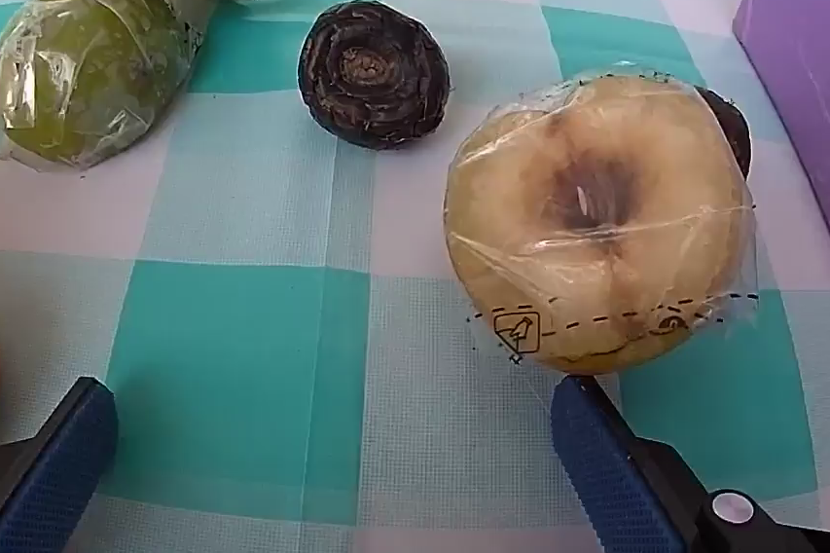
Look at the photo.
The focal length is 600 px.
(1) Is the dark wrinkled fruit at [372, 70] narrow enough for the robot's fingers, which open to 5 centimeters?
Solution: Yep.
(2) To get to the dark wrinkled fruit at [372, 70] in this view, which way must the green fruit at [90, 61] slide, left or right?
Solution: Right.
